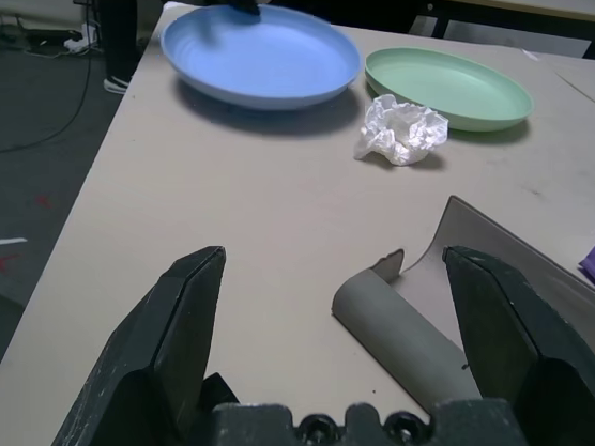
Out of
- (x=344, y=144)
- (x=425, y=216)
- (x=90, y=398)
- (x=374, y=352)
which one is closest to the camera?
(x=90, y=398)

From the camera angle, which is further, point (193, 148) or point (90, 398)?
point (193, 148)

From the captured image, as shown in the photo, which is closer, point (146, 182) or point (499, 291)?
point (499, 291)

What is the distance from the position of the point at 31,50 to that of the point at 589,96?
2628 mm

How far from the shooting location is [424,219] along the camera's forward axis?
0.31 meters

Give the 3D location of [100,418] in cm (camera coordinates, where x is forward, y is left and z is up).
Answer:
(6.6, 3.1, -3.1)

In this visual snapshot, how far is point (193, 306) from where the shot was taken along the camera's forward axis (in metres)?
0.10

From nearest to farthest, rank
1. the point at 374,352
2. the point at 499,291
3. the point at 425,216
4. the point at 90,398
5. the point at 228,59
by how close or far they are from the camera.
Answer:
the point at 90,398 < the point at 499,291 < the point at 374,352 < the point at 425,216 < the point at 228,59

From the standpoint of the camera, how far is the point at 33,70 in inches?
83.28

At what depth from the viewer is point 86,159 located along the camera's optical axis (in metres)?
1.63

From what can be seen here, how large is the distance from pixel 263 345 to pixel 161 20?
0.50 metres

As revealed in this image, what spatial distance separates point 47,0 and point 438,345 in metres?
2.73

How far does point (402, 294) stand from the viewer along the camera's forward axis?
0.818 feet

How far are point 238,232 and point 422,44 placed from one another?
1.793ft

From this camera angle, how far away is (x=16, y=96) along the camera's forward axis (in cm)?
190.0

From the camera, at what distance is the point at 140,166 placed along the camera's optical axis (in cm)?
30.3

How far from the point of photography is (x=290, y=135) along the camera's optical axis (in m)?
0.37

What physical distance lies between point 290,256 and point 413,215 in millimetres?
109

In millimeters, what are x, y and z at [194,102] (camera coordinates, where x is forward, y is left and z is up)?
(392, 96, 112)

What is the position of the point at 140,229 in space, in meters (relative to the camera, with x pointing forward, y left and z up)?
(0.255, 0.095, -0.004)

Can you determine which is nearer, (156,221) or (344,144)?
(156,221)

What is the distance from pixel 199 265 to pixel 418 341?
0.417 ft

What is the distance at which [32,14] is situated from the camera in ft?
7.31
